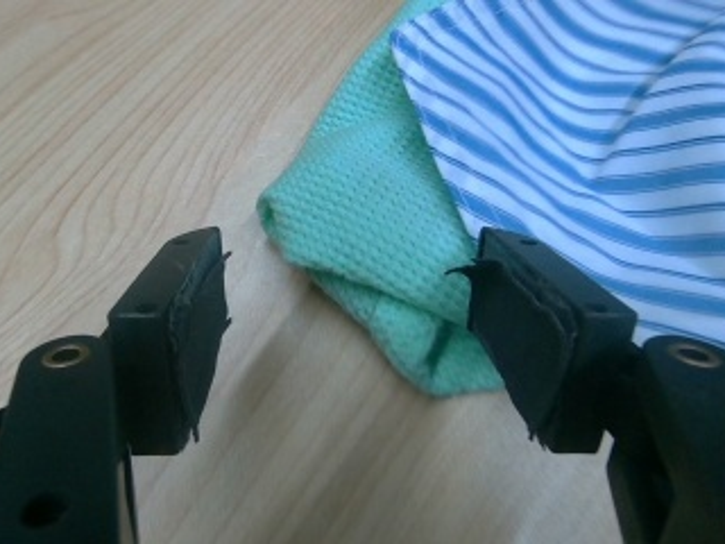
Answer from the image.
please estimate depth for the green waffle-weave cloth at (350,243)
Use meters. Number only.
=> 0.115
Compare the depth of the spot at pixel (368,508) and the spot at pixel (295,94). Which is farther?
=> spot at pixel (295,94)
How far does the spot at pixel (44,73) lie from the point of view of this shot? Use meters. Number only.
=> 0.155
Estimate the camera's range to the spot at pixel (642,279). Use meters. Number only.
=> 0.113
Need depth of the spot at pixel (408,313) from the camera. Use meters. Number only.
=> 0.111
